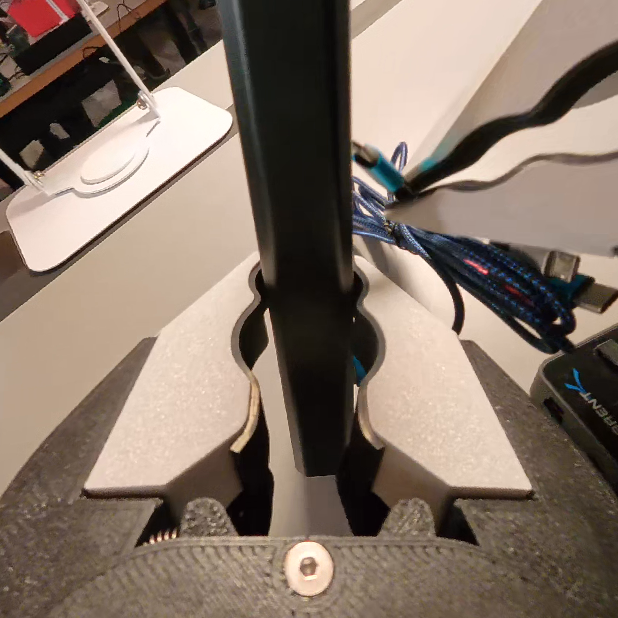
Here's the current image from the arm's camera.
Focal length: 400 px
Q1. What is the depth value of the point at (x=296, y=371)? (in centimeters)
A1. Seen from the camera, the point at (x=296, y=371) lies at a depth of 12.5 cm.

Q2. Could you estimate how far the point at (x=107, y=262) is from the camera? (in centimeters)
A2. The camera is separated from the point at (x=107, y=262) by 32.2 cm.

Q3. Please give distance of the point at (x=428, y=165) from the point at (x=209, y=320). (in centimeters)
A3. A straight line from the point at (x=428, y=165) to the point at (x=209, y=320) would be 7.5 cm long.

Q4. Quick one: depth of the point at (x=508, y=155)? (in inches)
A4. Relative to the camera, the point at (x=508, y=155) sits at a depth of 9.8 in.

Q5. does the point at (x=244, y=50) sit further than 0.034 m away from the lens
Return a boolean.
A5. True

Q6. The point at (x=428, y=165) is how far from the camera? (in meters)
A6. The distance between the lens and the point at (x=428, y=165) is 0.114 m.

